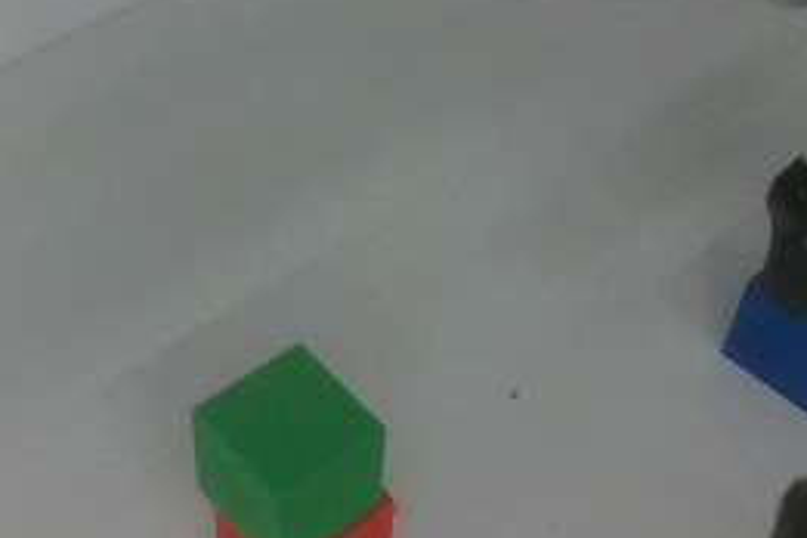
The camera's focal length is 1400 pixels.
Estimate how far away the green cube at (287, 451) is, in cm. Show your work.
Actual size ~ 6.8 cm
Edge pixels: (237, 381), (343, 529)
Size in pixels = sqrt((343 - 237)**2 + (529 - 381)**2) = 182 px
Depth = focal length * actual size / size in pixels = 1400 * 6.8 / 182 = 52.3 cm
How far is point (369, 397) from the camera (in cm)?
63.5
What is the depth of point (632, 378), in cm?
64.0
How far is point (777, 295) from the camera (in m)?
0.587
